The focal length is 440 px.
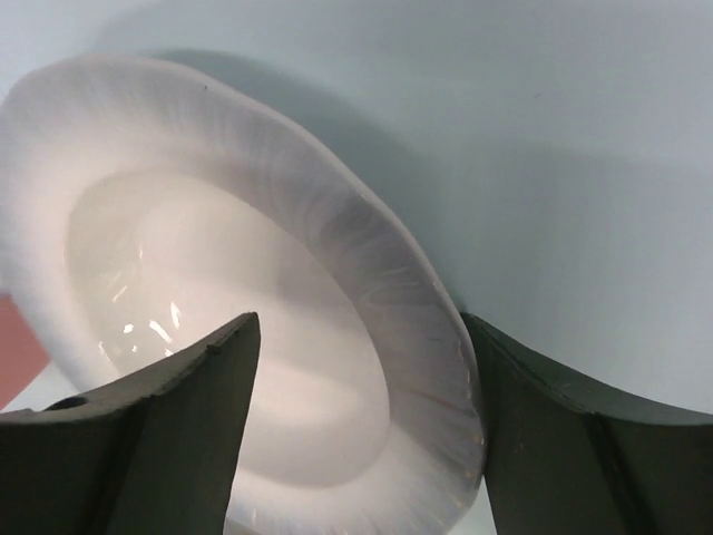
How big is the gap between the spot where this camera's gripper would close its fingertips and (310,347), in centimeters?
2.5

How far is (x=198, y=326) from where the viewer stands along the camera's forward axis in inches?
6.90

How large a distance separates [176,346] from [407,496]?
107mm

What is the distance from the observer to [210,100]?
113mm

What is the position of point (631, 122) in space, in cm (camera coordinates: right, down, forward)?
(6.9, -3.5, 10.8)

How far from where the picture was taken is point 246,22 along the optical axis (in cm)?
13.9

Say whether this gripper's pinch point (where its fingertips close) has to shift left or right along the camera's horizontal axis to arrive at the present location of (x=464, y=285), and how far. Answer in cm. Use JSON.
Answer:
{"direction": "right", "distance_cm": 3.6}

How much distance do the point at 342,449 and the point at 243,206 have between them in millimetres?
97

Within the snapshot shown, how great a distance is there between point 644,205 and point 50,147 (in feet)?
0.571

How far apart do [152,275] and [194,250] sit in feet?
0.082

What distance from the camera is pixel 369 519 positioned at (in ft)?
0.523

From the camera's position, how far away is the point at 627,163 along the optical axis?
11.2 centimetres

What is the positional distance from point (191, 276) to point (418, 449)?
0.336ft

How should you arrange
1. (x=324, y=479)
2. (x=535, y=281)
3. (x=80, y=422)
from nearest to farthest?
1. (x=80, y=422)
2. (x=535, y=281)
3. (x=324, y=479)

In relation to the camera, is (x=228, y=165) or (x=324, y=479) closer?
(x=228, y=165)

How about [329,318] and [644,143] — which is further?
[329,318]

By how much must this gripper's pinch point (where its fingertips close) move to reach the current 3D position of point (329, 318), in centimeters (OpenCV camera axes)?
(-0.9, 0.2, 0.3)

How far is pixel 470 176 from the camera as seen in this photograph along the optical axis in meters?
0.128

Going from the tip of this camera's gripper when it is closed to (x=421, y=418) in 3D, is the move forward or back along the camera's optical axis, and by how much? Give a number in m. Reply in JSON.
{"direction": "back", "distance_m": 0.019}

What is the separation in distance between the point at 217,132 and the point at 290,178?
0.023m

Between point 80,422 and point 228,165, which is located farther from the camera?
point 228,165

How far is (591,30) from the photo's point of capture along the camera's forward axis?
4.08 inches

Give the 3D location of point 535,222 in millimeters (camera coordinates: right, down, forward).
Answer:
(52, -12, 127)

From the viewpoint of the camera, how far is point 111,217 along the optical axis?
0.155m

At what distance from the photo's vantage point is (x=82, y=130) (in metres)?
0.130

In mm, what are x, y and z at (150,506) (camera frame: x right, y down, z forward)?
(-36, 42, 75)

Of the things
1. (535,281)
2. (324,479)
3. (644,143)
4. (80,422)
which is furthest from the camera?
(324,479)
